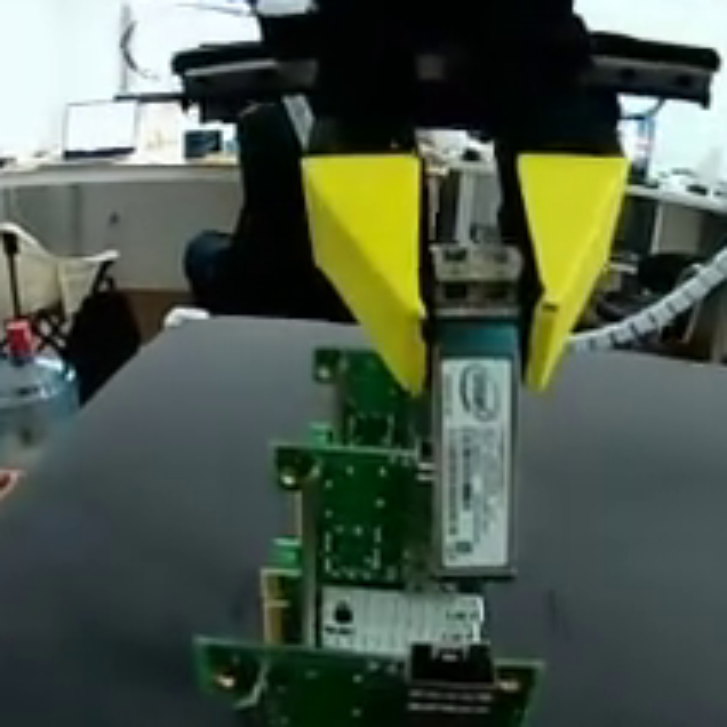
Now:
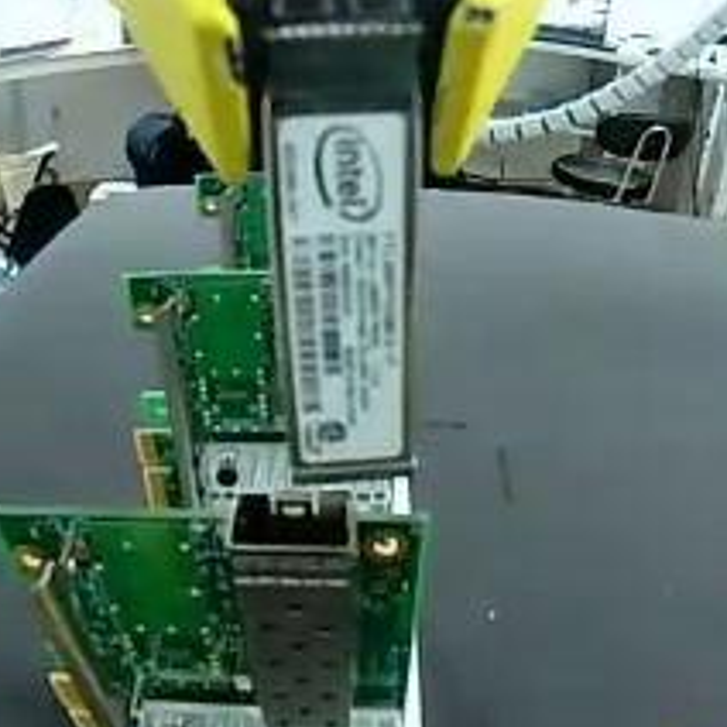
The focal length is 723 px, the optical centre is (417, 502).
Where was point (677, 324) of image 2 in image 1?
[713, 472]
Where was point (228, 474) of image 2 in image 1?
[343, 613]
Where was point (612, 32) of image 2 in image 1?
[654, 167]
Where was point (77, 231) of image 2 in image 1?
[153, 355]
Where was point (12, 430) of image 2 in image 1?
[100, 541]
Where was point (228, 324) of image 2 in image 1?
[356, 491]
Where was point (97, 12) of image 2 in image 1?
[159, 125]
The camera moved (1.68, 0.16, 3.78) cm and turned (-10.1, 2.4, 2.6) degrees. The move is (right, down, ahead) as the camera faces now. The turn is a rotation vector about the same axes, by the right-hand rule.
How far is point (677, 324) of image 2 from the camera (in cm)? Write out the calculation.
In image 1: (713, 472)
Lens distortion: too large to triangulate
Depth by eye ≈ 47.9 cm
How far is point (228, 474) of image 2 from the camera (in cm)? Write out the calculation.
In image 1: (343, 613)
Lens distortion: small
With the camera's turn undone = (343, 613) rotated by (10.1, -2.4, -2.6) degrees = (315, 489)
Disparity in x = 315 - 228 = 87 px
Pixels from centre = 315 - 417 = -102 px
Depth = (focal length * move right - pixels from centre * move ahead) / disparity = (723 * 1.68 - (-102) * 3.78) / 87 = (1214.64 - (-385.56)) / 87 = 1600.2 / 87 = 18.4 cm
